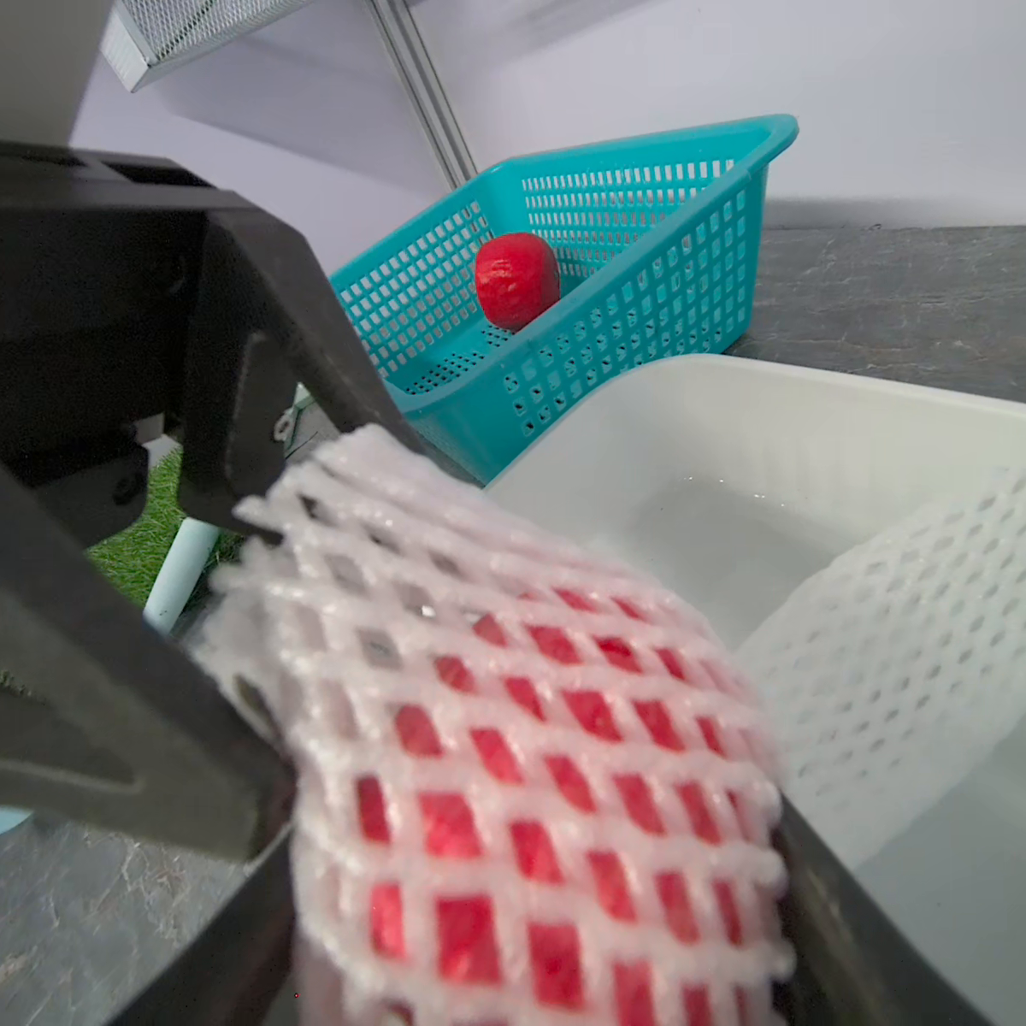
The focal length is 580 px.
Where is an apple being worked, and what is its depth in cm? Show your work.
Pixel: (518, 275)
Opposite edges: (475, 286), (559, 278)
Size in pixels = √((559 - 475)² + (286 - 278)²) = 84 px
True size ≈ 6.8 cm
Distance from the camera = focal length × true size / size in pixels = 580 × 6.8 / 84 = 47.0 cm
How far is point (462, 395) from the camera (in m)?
0.243
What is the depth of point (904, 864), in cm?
15.8
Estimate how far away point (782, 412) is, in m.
0.229
